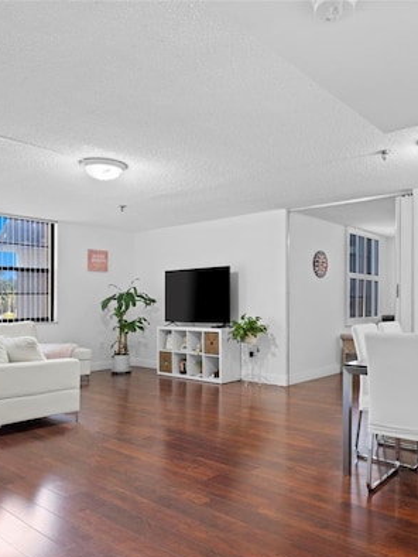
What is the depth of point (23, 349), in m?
4.50
